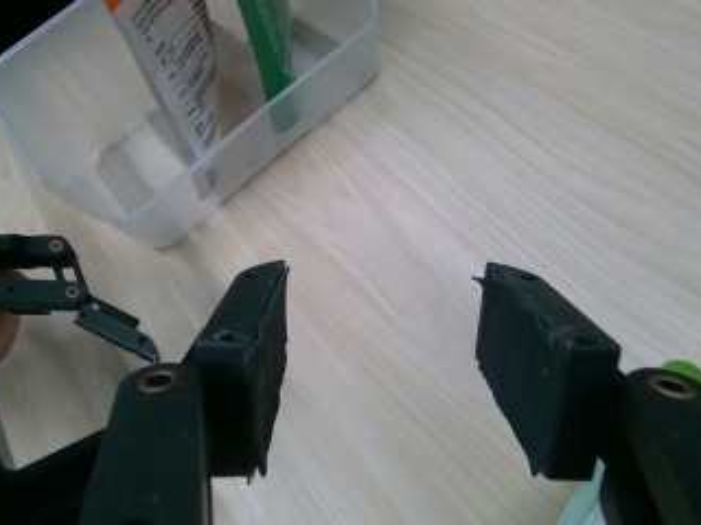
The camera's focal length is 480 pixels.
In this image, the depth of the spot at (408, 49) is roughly 36.0 centimetres.
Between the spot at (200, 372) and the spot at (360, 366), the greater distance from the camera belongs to the spot at (360, 366).
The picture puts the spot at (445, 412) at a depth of 24.1 centimetres.
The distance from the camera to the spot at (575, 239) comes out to 26.7 centimetres.
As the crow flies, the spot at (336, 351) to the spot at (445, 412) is 6.7 centimetres.
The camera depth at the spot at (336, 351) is 26.7 centimetres.
